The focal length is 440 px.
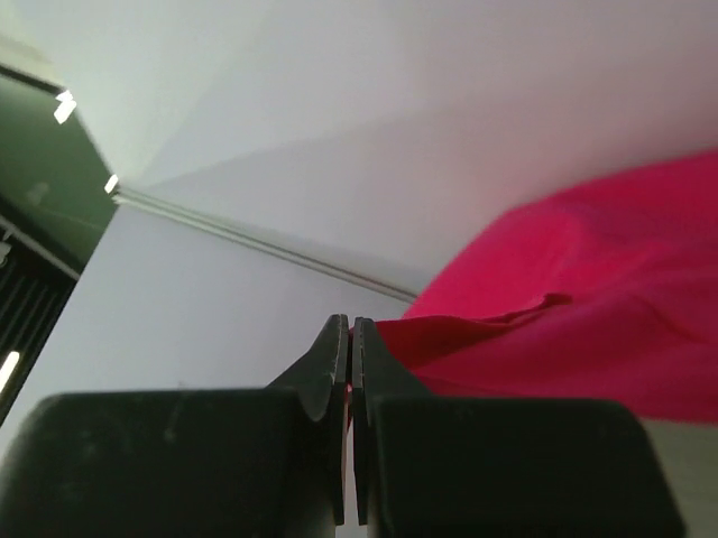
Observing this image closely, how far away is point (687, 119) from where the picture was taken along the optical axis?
1.356 feet

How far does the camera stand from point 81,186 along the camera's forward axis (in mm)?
1698

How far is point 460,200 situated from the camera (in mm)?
661

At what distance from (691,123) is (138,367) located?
101.2cm

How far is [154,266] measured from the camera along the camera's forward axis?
999mm

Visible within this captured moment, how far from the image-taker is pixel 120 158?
2.787ft

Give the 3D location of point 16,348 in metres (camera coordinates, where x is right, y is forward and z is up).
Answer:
(-1.642, 2.072, -0.379)

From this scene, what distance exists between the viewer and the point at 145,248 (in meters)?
1.004

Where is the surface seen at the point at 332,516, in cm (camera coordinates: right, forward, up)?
(-0.5, 8.0, -4.6)

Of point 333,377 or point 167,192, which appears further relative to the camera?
point 167,192

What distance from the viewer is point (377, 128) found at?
569mm

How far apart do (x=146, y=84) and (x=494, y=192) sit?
1.692 ft

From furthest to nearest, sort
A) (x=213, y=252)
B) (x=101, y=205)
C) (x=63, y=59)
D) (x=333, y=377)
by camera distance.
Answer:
(x=101, y=205)
(x=213, y=252)
(x=63, y=59)
(x=333, y=377)

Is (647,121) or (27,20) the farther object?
(27,20)

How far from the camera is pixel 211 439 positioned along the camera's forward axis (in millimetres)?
32

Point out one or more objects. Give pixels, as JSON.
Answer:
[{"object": "pink cloth", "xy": [583, 304]}]

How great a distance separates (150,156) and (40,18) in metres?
0.282
